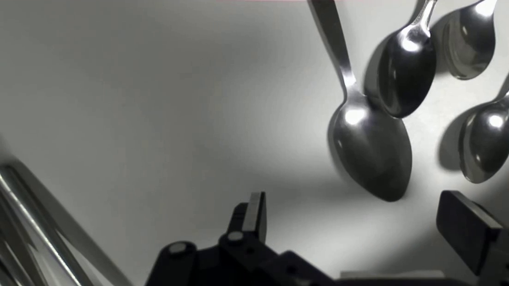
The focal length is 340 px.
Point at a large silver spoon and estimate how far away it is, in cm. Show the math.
Location: (468, 30)
Endpoints: (442, 38), (495, 40)
Apparent size = sqrt((495 - 442)^2 + (40 - 38)^2) = 53 px
Physical size: about 2.5 cm
Depth = focal length * physical size / apparent size = 340 * 2.5 / 53 = 16.0 cm
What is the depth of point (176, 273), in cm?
9.5
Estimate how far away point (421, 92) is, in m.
0.169
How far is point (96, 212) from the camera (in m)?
0.202
